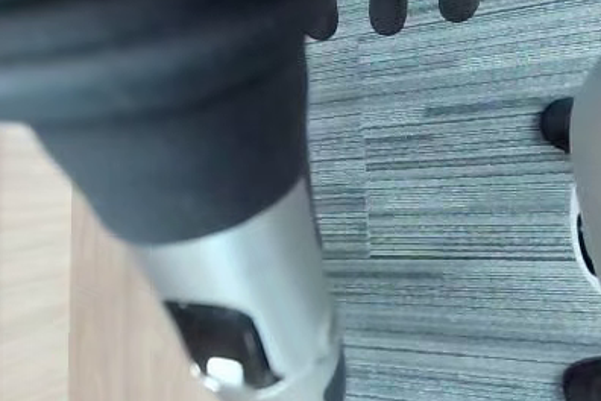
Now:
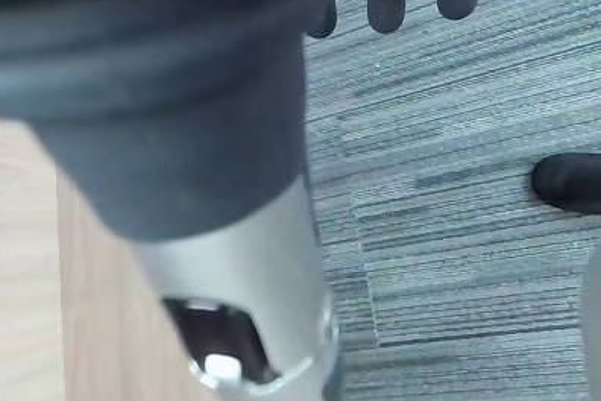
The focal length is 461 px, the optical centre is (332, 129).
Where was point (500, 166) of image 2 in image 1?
[510, 103]
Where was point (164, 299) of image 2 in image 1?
on the gripper
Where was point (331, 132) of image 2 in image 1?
[349, 53]
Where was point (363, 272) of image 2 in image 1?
[363, 189]
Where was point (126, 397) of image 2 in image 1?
[129, 275]
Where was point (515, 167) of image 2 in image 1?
[525, 106]
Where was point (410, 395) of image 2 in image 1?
[392, 304]
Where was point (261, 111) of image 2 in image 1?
on the gripper
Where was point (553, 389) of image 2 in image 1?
[526, 313]
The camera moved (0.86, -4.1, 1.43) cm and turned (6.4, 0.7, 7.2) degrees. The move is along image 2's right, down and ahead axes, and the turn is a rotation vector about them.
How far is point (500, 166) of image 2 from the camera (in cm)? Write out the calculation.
In image 1: (510, 103)
Lens distortion: small
Corrected for the turn = (510, 103) rotated by (-6.4, -0.7, -7.2) degrees = (502, 133)
Parallax in y = 133 - 166 = -33 px
Pixels from centre = 133 - 129 = 4 px
Depth = (focal length × move down - pixels from centre × move ahead) / parallax = (461 × (-4.1) - 4 × 1.43) / (-33) = (-1890.1 - 5.72) / (-33) = -1895.82 / (-33) = 57.4 cm
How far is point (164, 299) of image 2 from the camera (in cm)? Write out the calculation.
In image 1: it moves with the camera, so can't triangulate
Estimated depth ≈ 6.4 cm
